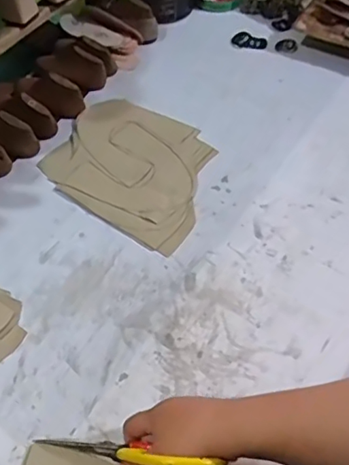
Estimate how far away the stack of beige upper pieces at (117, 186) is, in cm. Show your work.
Endpoints: (49, 152), (185, 238)
True size ≈ 24.2 cm
Size in the image = √((185 - 49)² + (238 - 152)²) = 161 px
Focal length ≈ 540 px
Depth = focal length × true size / size in the image = 540 × 24.2 / 161 = 81.2 cm
